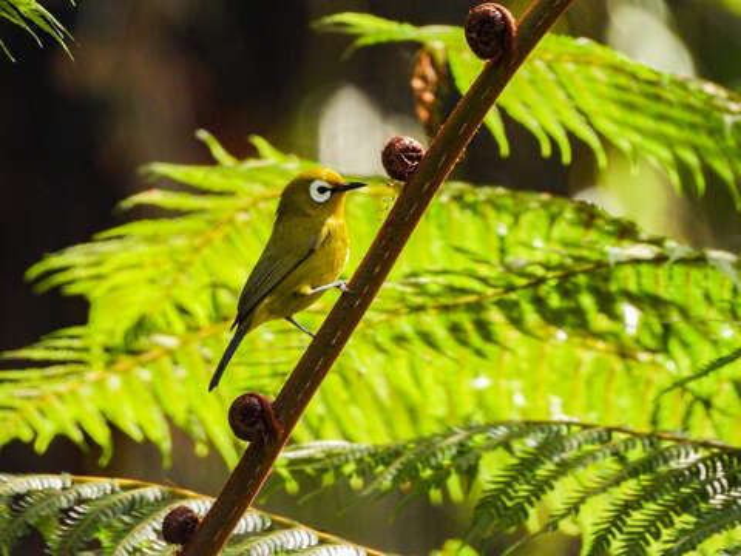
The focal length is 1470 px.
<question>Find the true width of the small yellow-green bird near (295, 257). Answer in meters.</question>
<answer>Edge to edge, the small yellow-green bird near (295, 257) spans 0.038 m.</answer>
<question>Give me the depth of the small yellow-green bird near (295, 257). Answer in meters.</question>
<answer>The distance from the camera to the small yellow-green bird near (295, 257) is 0.607 m.</answer>
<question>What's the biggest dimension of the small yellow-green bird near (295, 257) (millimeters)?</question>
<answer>From one end to the other, the small yellow-green bird near (295, 257) is roughly 103 mm.</answer>
